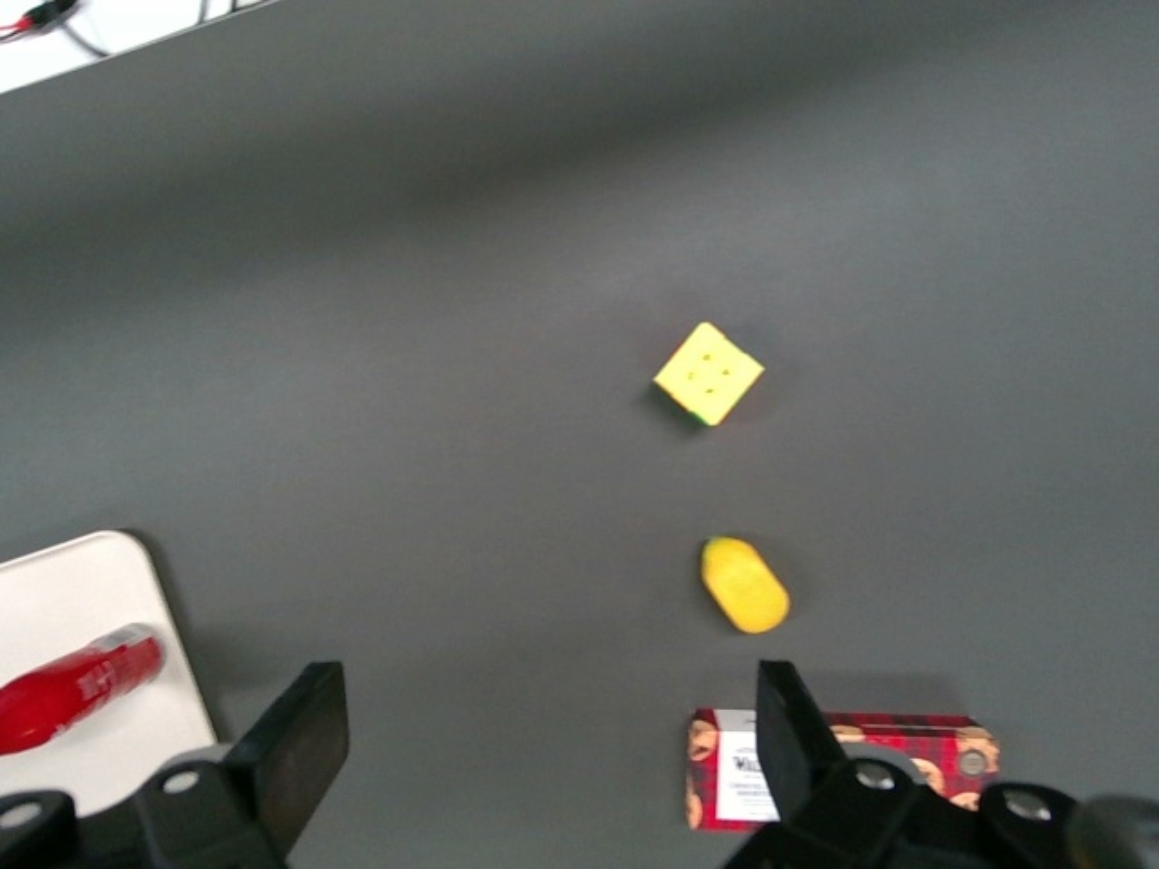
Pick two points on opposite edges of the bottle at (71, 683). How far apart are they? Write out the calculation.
True size ≈ 4.7 cm
Opposite edges: (57, 659), (90, 713)
Apparent size = √((90 - 57)² + (713 - 659)²) = 63 px
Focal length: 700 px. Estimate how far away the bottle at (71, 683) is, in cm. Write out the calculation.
Distance = focal length · true size / apparent size = 700 · 4.7 / 63 = 52.2 cm
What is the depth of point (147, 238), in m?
0.57
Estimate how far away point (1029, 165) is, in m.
0.56
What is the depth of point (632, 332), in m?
0.57
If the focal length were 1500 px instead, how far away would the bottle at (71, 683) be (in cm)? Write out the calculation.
Distance = focal length · true size / apparent size = 1500 · 4.7 / 63 = 111.9 cm
